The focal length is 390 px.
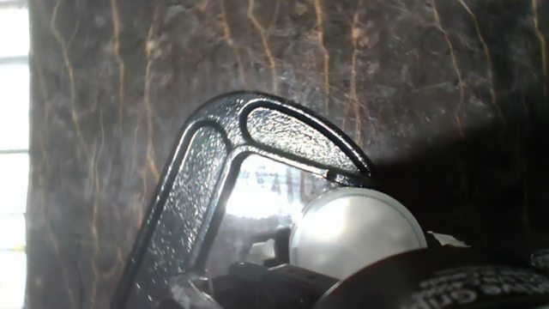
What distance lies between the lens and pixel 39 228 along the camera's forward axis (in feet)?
0.902

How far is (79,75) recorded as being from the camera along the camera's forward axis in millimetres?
281

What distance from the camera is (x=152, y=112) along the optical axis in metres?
0.276

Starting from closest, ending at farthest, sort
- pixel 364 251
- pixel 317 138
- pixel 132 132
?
1. pixel 364 251
2. pixel 317 138
3. pixel 132 132

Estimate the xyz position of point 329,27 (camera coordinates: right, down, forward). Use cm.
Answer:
(3.5, -9.1, 27.4)

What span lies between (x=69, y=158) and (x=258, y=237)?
0.146 metres

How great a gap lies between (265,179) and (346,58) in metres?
0.102

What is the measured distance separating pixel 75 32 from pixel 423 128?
0.845 ft

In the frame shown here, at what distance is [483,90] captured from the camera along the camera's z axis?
265 millimetres

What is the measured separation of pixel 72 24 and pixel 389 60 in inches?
9.05

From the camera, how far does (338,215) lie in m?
0.186

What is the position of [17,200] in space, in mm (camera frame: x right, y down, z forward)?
(-187, 31, 278)

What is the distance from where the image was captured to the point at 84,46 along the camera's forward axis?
0.283 metres

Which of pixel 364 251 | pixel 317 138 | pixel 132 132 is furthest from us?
pixel 132 132

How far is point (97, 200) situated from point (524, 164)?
0.294m

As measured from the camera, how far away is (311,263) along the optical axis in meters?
0.185

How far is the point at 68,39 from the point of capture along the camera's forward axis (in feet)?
0.931

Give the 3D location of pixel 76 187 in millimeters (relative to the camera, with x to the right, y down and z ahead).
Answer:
(-144, 21, 276)

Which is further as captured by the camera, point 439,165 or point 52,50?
point 52,50

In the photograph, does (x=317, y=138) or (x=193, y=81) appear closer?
(x=317, y=138)

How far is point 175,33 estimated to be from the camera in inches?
11.00

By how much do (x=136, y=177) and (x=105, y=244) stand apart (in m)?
0.051

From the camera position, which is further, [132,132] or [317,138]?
[132,132]
